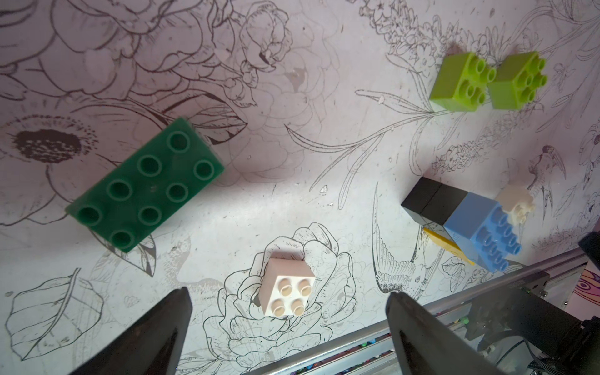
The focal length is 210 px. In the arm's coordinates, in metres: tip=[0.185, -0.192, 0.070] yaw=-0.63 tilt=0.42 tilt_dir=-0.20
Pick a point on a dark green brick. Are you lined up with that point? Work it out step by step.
Dark green brick: at (146, 185)
Going straight down, the gripper lands at: (258, 235)
Error right in the image ≈ -0.056 m
Error up in the image ≈ 0.047 m
Image right, in the arm's axes = (cos(yaw), sin(yaw)) = (cos(-0.63), sin(-0.63)) = (0.808, -0.589)
Image up, in the arm's axes = (-sin(yaw), cos(yaw)) = (0.589, 0.808)
Move = error right * image right + error up * image up = -0.056 * (0.808, -0.589) + 0.047 * (0.589, 0.808) = (-0.018, 0.071) m
Goal = tip + move = (0.185, -0.192) + (-0.018, 0.071) = (0.167, -0.121) m
Distance to move = sqrt((-0.018)^2 + 0.071^2) = 0.073 m
Lined up (within 0.02 m)? 0.073 >= 0.02, so no
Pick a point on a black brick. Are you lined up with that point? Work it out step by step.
Black brick: at (432, 201)
Going straight down, the gripper lands at: (258, 235)
Error right in the image ≈ 0.142 m
Error up in the image ≈ 0.011 m
Image right, in the arm's axes = (cos(yaw), sin(yaw)) = (cos(-0.63), sin(-0.63)) = (0.808, -0.589)
Image up, in the arm's axes = (-sin(yaw), cos(yaw)) = (0.589, 0.808)
Move = error right * image right + error up * image up = 0.142 * (0.808, -0.589) + 0.011 * (0.589, 0.808) = (0.121, -0.075) m
Goal = tip + move = (0.185, -0.192) + (0.121, -0.075) = (0.306, -0.267) m
Distance to move = sqrt(0.121^2 + (-0.075)^2) = 0.142 m
Lined up (within 0.02 m)? 0.142 >= 0.02, so no
